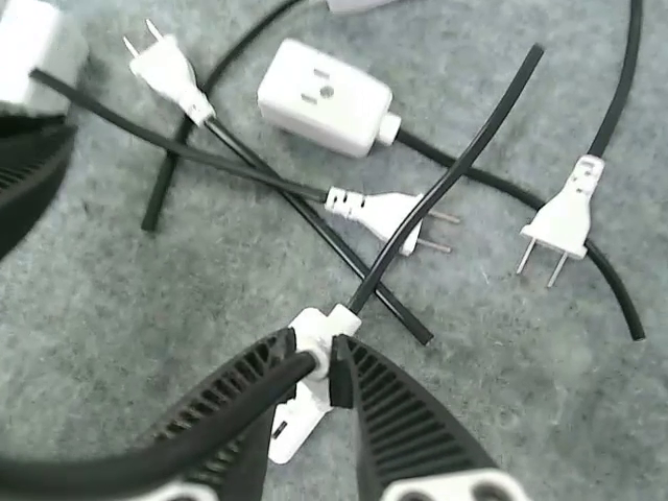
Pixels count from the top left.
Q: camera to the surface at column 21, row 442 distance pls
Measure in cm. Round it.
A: 18 cm
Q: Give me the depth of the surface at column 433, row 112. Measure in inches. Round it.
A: 8 in
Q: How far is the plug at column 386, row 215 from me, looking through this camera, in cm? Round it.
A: 18 cm
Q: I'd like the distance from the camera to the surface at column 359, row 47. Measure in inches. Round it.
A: 8 in
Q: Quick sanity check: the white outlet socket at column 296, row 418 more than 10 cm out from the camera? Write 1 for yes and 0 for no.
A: 1
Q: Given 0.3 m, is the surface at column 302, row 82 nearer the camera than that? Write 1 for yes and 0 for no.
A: 1
